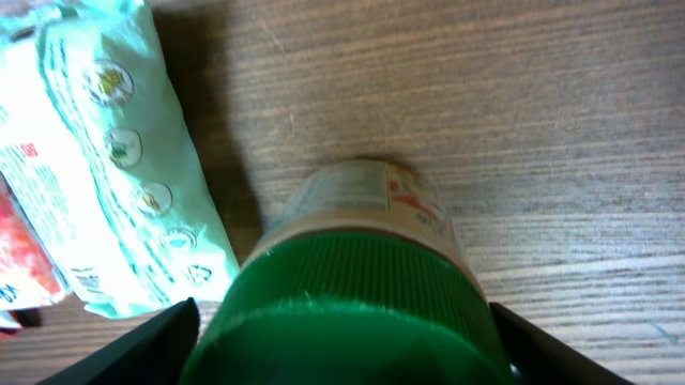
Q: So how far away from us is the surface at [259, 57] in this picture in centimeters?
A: 12.1 cm.
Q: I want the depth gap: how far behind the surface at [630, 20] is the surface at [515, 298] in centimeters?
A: 3.9 cm.
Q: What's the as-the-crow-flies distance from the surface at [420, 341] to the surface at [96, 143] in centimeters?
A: 10.4 cm.
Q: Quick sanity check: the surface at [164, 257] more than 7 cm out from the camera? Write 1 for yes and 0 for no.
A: 1
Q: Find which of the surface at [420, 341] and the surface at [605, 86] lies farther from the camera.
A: The surface at [605, 86].
